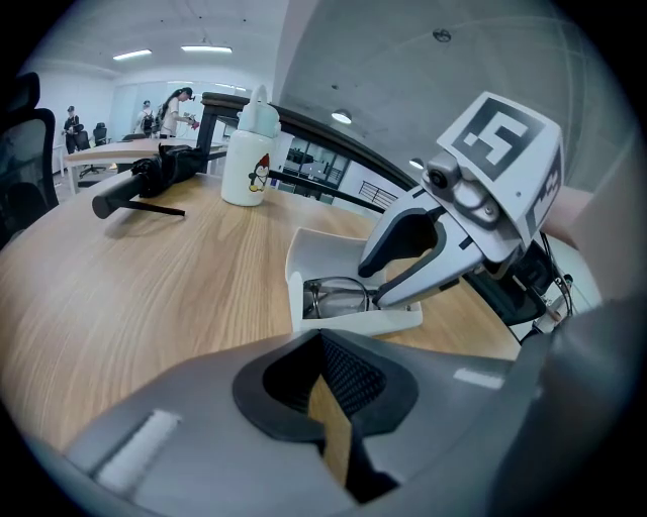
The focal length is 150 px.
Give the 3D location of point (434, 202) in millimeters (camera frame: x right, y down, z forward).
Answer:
(108, -48, 120)

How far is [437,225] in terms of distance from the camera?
111mm

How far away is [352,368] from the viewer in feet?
0.214

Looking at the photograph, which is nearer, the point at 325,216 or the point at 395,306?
the point at 395,306

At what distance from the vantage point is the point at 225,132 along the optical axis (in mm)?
3144

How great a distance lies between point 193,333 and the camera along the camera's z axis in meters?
0.083

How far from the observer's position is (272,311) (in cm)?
12.6

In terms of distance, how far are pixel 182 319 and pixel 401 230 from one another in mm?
214

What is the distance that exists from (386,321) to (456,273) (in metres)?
0.085

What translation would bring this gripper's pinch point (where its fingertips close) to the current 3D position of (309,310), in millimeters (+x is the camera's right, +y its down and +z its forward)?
(-17, 3, 34)

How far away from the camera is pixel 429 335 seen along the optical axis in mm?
165

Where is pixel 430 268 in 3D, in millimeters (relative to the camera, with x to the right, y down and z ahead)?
(91, 12, 108)

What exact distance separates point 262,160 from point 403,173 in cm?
74.7

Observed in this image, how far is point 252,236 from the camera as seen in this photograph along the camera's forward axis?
20.3 centimetres

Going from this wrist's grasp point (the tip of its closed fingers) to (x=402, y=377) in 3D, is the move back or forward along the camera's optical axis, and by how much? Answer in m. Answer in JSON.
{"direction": "back", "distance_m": 0.067}

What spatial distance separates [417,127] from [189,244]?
17.217ft

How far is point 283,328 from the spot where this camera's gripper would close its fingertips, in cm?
3.9

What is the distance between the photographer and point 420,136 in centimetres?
323.1

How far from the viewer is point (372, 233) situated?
0.565 feet

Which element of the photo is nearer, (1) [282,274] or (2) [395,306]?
(2) [395,306]

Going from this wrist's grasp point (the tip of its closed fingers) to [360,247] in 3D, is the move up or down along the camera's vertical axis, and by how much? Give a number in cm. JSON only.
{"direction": "up", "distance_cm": 6.0}

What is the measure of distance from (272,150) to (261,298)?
0.831ft

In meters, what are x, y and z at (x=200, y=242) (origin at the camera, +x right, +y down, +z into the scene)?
(-0.139, -0.013, 0.155)

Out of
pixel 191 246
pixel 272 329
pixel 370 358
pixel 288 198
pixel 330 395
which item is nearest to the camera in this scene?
pixel 370 358

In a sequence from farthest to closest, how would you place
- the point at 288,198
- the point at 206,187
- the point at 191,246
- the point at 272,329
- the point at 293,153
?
the point at 293,153 > the point at 288,198 > the point at 206,187 > the point at 191,246 > the point at 272,329

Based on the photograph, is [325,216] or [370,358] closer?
[370,358]

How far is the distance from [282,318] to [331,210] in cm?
39.2
